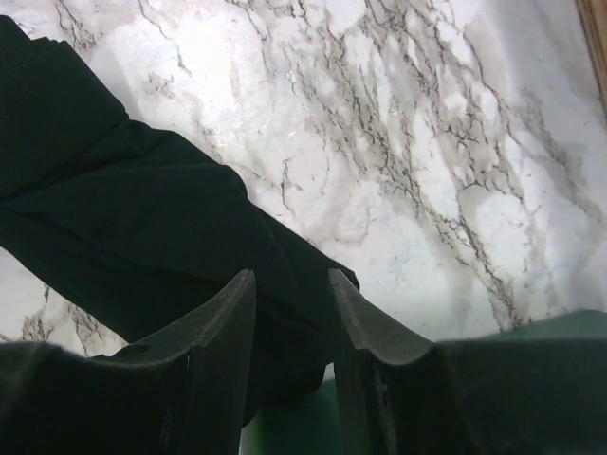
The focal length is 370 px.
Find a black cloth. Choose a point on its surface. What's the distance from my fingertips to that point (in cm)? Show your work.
Where the fingertips would meet: at (290, 278), depth ≈ 14.9 cm
Black cloth: at (125, 218), depth ≈ 17.0 cm
Ahead = object depth − fingertip depth = 17.0 − 14.9 = 2.1 cm
Right of the fingertips ≈ -7.7 cm
Down from the fingertips ≈ -2.5 cm
Distance = √(ahead² + right² + down²) = √(2.1² + (-7.7)² + (-2.5)²) = 8.4 cm
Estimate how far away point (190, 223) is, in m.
0.179
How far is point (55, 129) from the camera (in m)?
0.153
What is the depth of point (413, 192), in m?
0.246
